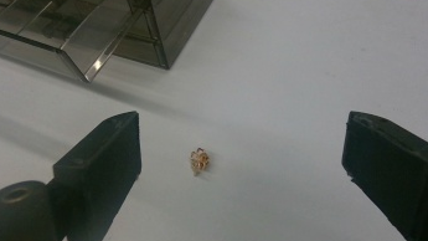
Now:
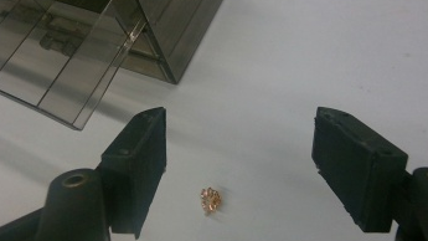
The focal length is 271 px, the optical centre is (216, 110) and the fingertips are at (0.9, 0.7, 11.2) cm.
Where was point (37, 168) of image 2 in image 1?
[33, 139]
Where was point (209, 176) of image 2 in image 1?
[199, 141]
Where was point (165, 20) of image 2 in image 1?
[165, 4]
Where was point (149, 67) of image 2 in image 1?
[144, 51]
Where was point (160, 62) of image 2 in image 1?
[156, 44]
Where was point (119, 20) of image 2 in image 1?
out of view
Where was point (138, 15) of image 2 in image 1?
out of view
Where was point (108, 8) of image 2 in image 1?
out of view
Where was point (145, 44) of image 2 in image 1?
[145, 25]
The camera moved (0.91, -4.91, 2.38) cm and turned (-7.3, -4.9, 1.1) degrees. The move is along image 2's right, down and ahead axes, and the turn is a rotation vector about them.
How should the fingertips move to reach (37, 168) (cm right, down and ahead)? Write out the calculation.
In image 1: (33, 139)
Lens distortion: small
With the camera's turn undone = (33, 139) rotated by (7.3, 4.9, -1.1) degrees = (66, 107)
Parallax in y = 107 - 168 = -61 px
Pixels from centre = 107 - 110 = -3 px
Depth = (focal length × move down - pixels from centre × move ahead) / parallax = (271 × (-4.91) - (-3) × 2.38) / (-61) = (-1330.61 - (-7.14)) / (-61) = -1323.47 / (-61) = 21.7 cm
Right of the camera ≈ -14.5 cm
Down from the camera ≈ 4.7 cm
Offset = (right, down, depth) - fingertips = (-14.5, 4.7, 21.7) - (0.9, 0.7, 11.2) = (-15.4, 4.0, 10.5) cm
If I closed now, would that point be between the fingertips? no
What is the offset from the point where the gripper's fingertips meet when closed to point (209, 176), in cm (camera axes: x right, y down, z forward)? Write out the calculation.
In image 1: (199, 141)
Lens distortion: small
With the camera's turn undone = (199, 141) rotated by (7.3, 4.9, -1.1) degrees = (223, 106)
Parallax in y = 106 - 176 = -70 px
Pixels from centre = 106 - 110 = -4 px
Depth = (focal length × move down - pixels from centre × move ahead) / parallax = (271 × (-4.91) - (-4) × 2.38) / (-70) = (-1330.61 - (-9.52)) / (-70) = -1321.09 / (-70) = 18.9 cm
Right of the camera = (x - centre x) × depth / focal length = (209 - 216) × 18.9 / 271 = -0.5 cm
Down from the camera = (y - centre y) × depth / focal length = (176 - 110) × 18.9 / 271 = 4.6 cm
Offset = (right, down, depth) - fingertips = (-0.5, 4.6, 18.9) - (0.9, 0.7, 11.2) = (-1.4, 3.9, 7.7) cm
If I closed now, would that point be between the fingertips? no
